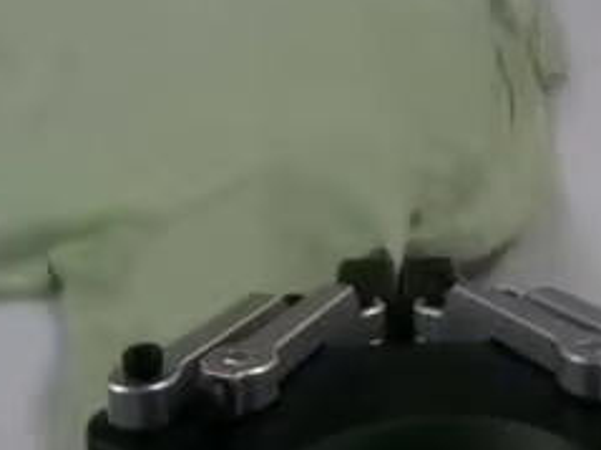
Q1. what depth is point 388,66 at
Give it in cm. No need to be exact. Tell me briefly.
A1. Somewhere near 41 centimeters.

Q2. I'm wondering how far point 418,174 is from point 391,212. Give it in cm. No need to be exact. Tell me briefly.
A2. ~3 centimeters

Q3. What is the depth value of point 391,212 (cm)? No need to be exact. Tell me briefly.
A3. I'd estimate 31 centimeters.

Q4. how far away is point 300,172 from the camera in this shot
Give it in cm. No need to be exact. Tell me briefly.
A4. 33 centimeters or so.

